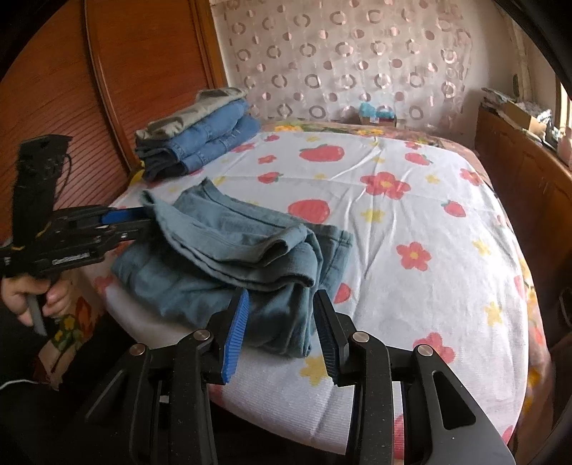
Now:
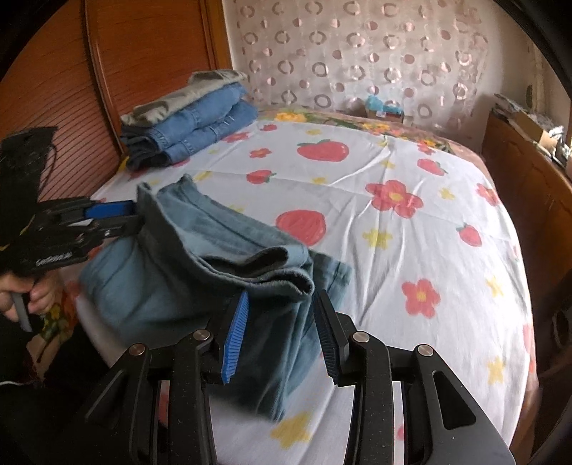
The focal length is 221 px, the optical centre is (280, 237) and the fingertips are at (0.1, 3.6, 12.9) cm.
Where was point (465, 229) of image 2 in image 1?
[449, 204]
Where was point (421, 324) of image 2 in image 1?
[417, 276]
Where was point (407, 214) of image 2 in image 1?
[397, 196]
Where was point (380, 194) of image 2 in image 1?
[373, 183]
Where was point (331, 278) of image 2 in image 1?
[337, 242]
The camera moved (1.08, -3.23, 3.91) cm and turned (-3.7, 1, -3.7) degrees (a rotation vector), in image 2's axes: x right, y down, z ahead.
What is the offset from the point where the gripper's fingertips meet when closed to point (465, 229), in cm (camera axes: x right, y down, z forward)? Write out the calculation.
Match in image 1: (449, 204)
Lens distortion: too large to triangulate
Estimated depth ≈ 17.6 cm
Right of the camera ≈ 20.1 cm
Down from the camera ≈ -0.9 cm
From the fingertips = (right, down, depth) - fingertips = (20.1, -0.9, 17.6) - (0.1, 3.6, 12.9) = (20.0, -4.5, 4.7) cm
Between the fingers? no
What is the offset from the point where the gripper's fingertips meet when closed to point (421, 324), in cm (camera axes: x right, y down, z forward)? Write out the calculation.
Match in image 1: (417, 276)
Lens distortion: too large to triangulate
Estimated depth ≈ 12.4 cm
Right of the camera ≈ 10.0 cm
Down from the camera ≈ 6.2 cm
From the fingertips = (right, down, depth) - fingertips = (10.0, 6.2, 12.4) - (0.1, 3.6, 12.9) = (9.9, 2.6, -0.5) cm
Between the fingers? no
